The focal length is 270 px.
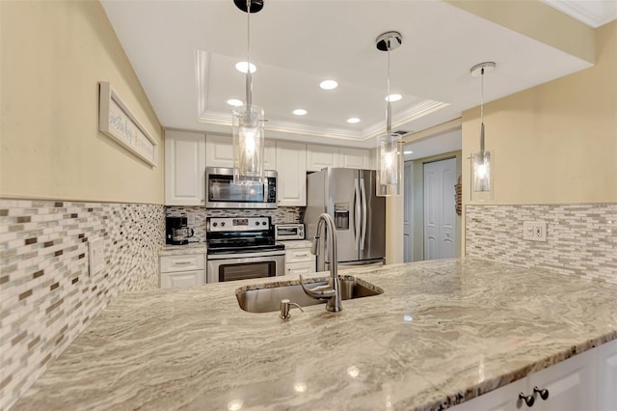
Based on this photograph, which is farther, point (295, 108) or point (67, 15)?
point (295, 108)

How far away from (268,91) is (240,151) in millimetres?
1316

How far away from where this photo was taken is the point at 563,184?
61.9 inches

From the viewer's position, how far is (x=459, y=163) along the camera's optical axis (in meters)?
3.99

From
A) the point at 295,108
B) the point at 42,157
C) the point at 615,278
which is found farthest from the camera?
the point at 295,108

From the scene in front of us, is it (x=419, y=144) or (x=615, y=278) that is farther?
(x=419, y=144)

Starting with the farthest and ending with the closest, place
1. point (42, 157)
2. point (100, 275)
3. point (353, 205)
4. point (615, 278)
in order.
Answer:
point (353, 205), point (615, 278), point (100, 275), point (42, 157)

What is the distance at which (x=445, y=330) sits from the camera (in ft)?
2.74

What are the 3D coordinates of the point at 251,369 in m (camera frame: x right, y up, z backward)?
(-0.13, -0.38, -0.63)

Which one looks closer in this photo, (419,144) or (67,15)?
(67,15)

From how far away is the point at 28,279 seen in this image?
0.58m

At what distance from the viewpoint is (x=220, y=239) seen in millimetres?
3045

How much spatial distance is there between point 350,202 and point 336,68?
5.70ft

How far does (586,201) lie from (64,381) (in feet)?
7.42

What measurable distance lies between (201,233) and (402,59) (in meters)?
2.65

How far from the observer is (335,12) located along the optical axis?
104 cm

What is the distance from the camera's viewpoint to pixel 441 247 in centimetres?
433

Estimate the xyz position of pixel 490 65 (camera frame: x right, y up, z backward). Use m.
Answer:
(0.95, 0.74, -1.42)

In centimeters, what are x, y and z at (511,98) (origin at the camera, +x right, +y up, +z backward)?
(137, 72, -183)

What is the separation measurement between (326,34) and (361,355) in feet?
4.04

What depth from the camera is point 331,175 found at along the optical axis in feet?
9.68

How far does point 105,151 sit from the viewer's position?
1.05m

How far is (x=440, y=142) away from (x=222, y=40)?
293 cm
